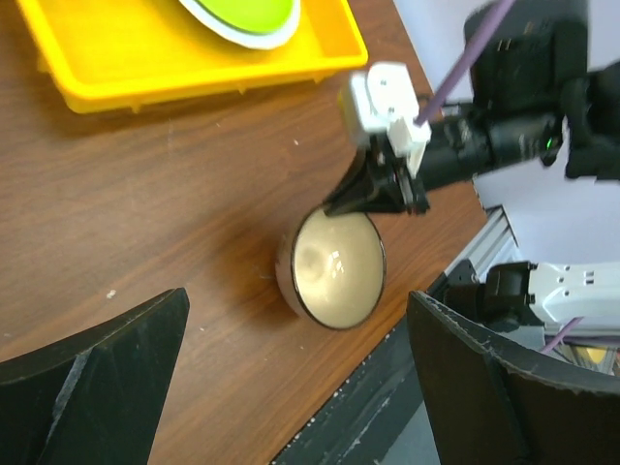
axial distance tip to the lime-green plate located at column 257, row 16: 39cm
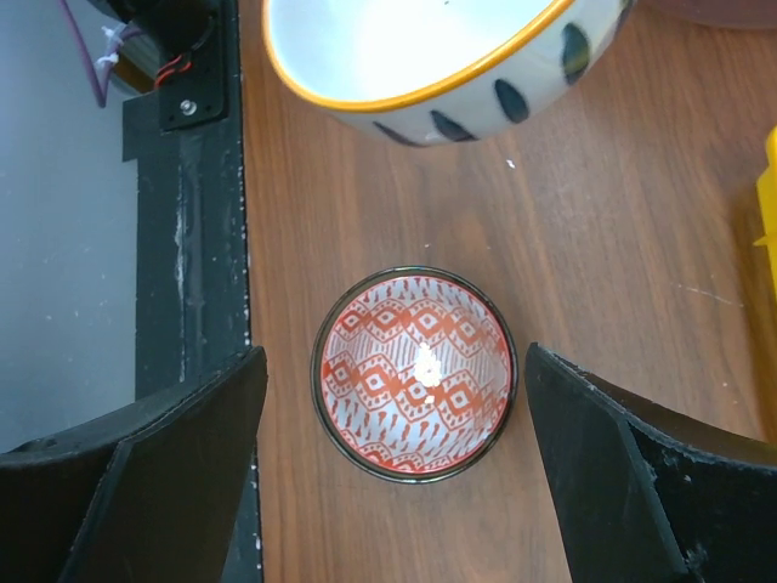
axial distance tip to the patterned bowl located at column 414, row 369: 9cm
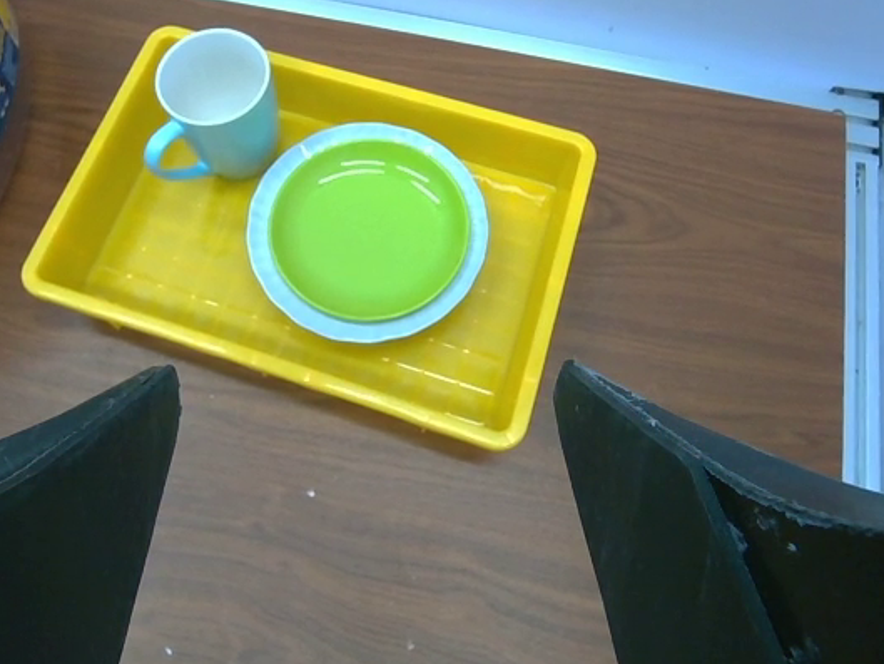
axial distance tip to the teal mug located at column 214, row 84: 35cm
